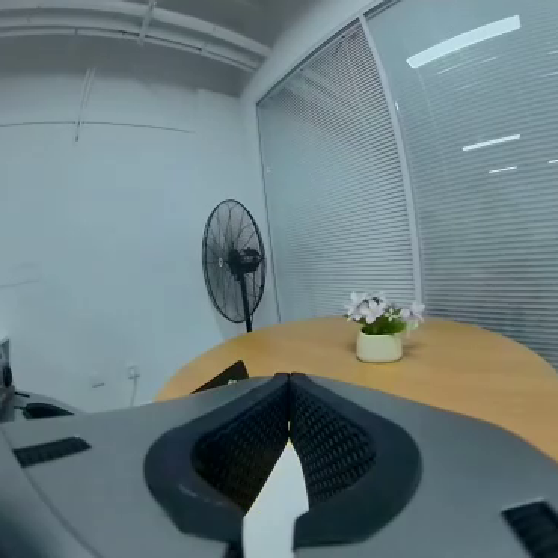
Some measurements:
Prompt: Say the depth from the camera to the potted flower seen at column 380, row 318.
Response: 54.7 cm

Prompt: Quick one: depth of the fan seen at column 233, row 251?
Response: 142.9 cm

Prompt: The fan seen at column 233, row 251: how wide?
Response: 40.2 cm

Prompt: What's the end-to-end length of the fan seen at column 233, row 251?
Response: 80.1 cm

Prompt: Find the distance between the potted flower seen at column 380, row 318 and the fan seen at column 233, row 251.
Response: 108.4 cm

